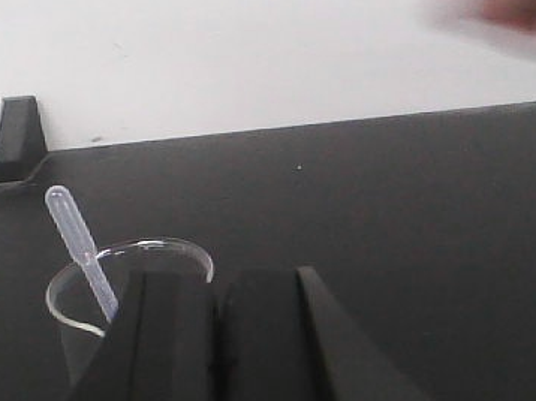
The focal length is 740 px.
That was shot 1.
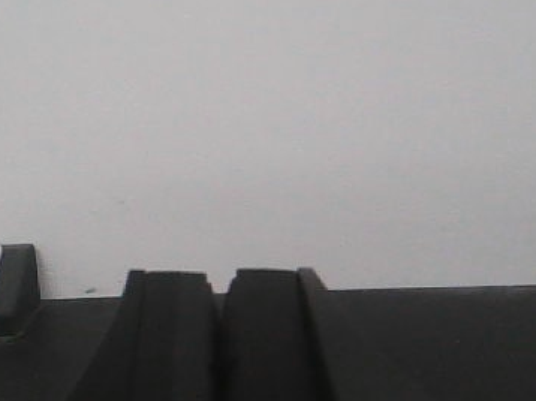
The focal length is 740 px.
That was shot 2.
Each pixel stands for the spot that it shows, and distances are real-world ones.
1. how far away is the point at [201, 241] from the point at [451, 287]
283 mm
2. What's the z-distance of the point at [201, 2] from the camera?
772 mm
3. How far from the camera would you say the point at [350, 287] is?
860 mm
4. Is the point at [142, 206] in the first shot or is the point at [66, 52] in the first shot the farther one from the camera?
The point at [66, 52] in the first shot
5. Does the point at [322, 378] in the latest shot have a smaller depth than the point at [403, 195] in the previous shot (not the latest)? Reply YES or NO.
YES
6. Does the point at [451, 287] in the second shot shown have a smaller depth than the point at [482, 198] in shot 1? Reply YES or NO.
NO
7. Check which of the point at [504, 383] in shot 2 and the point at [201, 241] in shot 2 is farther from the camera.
The point at [201, 241] in shot 2
